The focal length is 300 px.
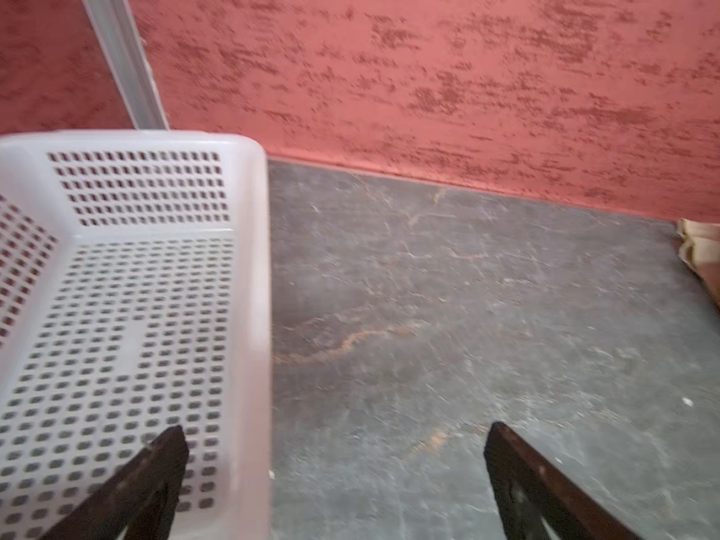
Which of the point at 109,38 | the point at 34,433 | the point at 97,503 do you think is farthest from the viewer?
the point at 109,38

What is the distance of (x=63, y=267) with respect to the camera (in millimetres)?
305

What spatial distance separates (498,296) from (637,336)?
15.8cm

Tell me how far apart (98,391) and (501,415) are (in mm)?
364

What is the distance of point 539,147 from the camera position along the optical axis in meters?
0.473

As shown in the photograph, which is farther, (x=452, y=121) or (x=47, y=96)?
(x=452, y=121)

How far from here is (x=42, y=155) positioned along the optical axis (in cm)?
27.2

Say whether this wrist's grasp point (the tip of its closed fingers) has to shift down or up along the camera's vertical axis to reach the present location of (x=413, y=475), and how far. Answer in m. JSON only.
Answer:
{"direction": "down", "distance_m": 0.107}

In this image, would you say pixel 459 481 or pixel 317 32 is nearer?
pixel 459 481

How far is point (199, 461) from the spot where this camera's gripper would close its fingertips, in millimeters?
203

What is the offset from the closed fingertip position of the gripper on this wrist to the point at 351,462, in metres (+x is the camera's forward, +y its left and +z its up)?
(0.158, 0.000, -0.098)

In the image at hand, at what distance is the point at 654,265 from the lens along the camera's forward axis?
17.91 inches

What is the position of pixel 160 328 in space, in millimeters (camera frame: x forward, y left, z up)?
(287, 199, -55)

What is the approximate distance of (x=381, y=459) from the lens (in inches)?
10.12

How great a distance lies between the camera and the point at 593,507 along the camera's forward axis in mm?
67

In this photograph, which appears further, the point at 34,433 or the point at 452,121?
the point at 452,121

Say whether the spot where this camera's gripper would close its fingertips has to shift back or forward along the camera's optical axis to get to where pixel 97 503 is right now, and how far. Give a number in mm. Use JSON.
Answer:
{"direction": "back", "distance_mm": 33}

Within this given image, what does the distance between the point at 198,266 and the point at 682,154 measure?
2.205 feet

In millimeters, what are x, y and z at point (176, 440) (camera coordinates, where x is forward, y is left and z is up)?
(86, 55, -47)

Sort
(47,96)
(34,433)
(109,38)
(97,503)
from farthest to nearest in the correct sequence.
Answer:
1. (109,38)
2. (47,96)
3. (34,433)
4. (97,503)

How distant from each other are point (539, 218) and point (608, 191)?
0.466 feet

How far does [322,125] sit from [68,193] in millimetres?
332

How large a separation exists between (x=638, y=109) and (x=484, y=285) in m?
0.302

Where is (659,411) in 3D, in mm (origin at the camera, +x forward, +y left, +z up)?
(325, -293, -130)

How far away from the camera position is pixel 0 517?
0.626ft

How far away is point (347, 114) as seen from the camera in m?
0.454

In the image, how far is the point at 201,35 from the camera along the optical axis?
0.385 metres
